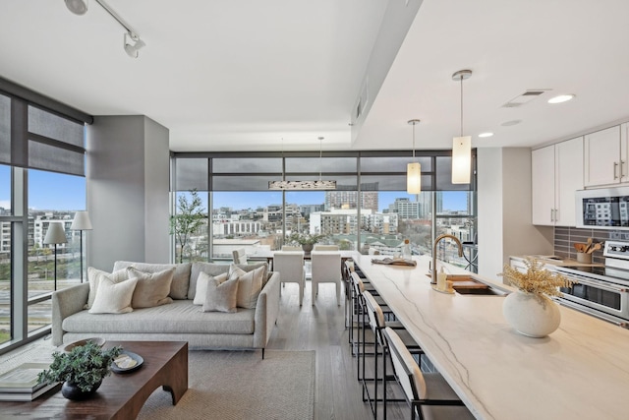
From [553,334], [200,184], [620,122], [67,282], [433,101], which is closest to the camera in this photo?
[553,334]

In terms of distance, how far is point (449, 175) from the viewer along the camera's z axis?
6473 mm

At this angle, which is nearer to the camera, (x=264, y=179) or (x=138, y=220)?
(x=138, y=220)

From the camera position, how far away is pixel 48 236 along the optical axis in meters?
3.55

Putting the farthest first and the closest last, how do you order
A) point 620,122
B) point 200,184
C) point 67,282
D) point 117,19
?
1. point 200,184
2. point 67,282
3. point 620,122
4. point 117,19

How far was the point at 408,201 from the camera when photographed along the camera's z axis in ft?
21.4

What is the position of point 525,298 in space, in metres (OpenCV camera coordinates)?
(1.01, 0.42, 1.48)

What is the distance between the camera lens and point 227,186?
22.2 ft

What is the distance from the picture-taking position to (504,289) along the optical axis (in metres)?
2.36

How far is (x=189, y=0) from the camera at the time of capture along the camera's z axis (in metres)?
2.02

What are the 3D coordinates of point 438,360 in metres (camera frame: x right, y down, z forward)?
(0.50, 0.60, 1.24)

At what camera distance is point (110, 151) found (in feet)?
14.3

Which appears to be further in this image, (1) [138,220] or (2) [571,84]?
(1) [138,220]

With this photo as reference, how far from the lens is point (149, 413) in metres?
2.22

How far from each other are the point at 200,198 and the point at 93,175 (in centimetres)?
247

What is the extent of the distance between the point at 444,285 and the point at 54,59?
388 cm

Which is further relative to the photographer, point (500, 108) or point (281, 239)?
point (281, 239)

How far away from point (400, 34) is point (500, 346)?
1.69 m

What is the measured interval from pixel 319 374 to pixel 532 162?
443 cm

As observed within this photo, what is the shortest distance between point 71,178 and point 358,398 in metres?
4.45

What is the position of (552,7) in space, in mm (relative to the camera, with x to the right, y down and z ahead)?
(1117, -949, 1449)

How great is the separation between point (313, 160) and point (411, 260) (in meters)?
3.74

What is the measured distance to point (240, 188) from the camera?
6.78 meters
